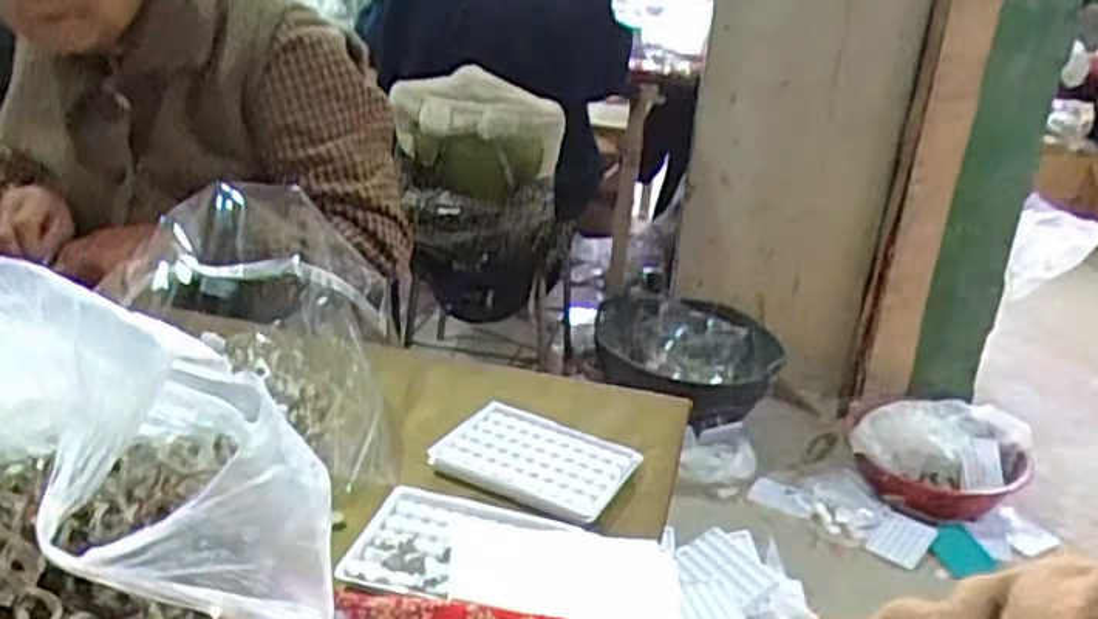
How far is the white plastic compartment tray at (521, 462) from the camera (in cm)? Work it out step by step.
Edges: (449, 432), (618, 492)
True span ~ 12.9 cm
Span in the image = sqrt((618 - 449)**2 + (492 - 432)**2) = 179 px
Focal length ~ 930 px
Depth = focal length * true span / span in the image = 930 * 12.9 / 179 = 67.0 cm
